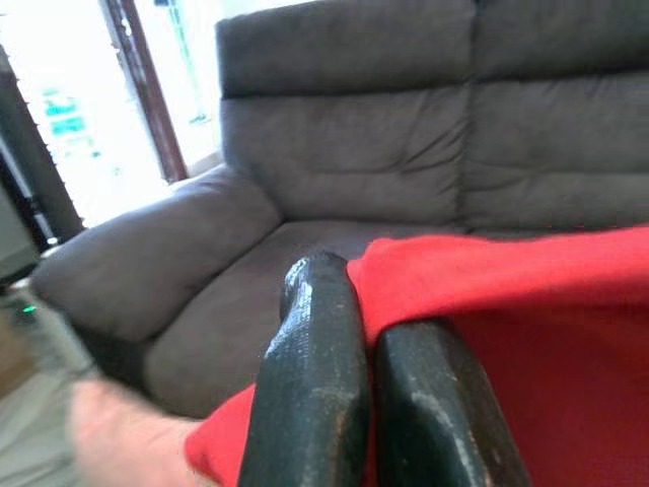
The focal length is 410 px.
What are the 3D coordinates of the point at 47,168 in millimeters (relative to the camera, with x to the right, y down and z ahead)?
(-822, -206, 1196)

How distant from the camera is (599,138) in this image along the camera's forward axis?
0.779 metres

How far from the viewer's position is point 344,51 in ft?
2.860

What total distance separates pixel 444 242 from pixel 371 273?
1.7 centimetres

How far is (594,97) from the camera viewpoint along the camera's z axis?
780 mm

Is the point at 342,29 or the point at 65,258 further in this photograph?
the point at 342,29

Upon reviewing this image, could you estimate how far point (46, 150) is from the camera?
118.8 cm

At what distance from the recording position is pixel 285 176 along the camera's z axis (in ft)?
3.173

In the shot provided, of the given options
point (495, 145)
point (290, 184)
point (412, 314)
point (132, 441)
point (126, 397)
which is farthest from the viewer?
point (290, 184)

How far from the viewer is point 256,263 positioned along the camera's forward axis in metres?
0.808

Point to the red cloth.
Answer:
(527, 336)

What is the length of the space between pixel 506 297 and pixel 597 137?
0.886 m

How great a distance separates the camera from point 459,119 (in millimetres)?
850

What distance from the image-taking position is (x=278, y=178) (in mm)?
975

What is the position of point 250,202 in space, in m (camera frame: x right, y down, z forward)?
(-0.177, -0.085, 0.937)

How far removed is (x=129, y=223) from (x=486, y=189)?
70.9 cm

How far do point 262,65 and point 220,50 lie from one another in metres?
0.134

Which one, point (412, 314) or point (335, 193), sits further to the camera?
point (335, 193)
